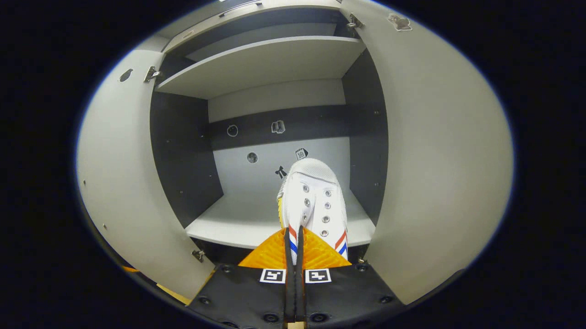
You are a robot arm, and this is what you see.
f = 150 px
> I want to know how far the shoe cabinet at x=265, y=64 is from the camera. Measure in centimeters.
26.5
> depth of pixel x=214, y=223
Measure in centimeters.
33.6
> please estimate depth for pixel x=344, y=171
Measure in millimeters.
460
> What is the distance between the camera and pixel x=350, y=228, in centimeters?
27.2
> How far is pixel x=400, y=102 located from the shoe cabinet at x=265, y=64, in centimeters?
31.3
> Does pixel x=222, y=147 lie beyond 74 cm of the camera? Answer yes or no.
no
